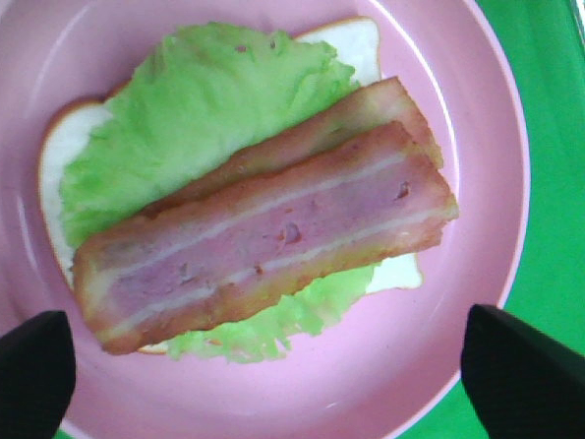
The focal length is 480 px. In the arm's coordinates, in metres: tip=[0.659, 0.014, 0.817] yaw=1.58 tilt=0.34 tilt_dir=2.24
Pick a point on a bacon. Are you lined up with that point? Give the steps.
Bacon: at (199, 266)
Spot straight below the gripper: (227, 284)
Offset right in the image ≈ -0.010 m
Offset up in the image ≈ 0.007 m
Image right, in the arm's axes = (cos(yaw), sin(yaw)) = (cos(1.58), sin(1.58)) = (-0.009, 1.000)
Image up, in the arm's axes = (-sin(yaw), cos(yaw)) = (-1.000, -0.009)
Move = offset right * image right + offset up * image up = -0.010 * (-0.009, 1.000) + 0.007 * (-1.000, -0.009) = (-0.007, -0.010) m
New position = tip + move = (0.659, 0.014) + (-0.007, -0.010) = (0.652, 0.004) m
Length of the move = sqrt((-0.007)^2 + (-0.010)^2) = 0.012 m
Lined up (within 0.02 m)? 0.012 < 0.02, so yes
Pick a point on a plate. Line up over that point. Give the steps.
Plate: at (352, 386)
Spot straight below the gripper: (227, 284)
Offset right in the image ≈ 0.059 m
Offset up in the image ≈ -0.056 m
Image right, in the arm's axes = (cos(yaw), sin(yaw)) = (cos(1.58), sin(1.58)) = (-0.009, 1.000)
Image up, in the arm's axes = (-sin(yaw), cos(yaw)) = (-1.000, -0.009)
Move = offset right * image right + offset up * image up = 0.059 * (-0.009, 1.000) + (-0.056) * (-1.000, -0.009) = (0.055, 0.060) m
New position = tip + move = (0.659, 0.014) + (0.055, 0.060) = (0.714, 0.074) m
Length of the move = sqrt(0.055^2 + 0.060^2) = 0.081 m
Lined up before moving (within 0.02 m)? 0.081 >= 0.02, so no
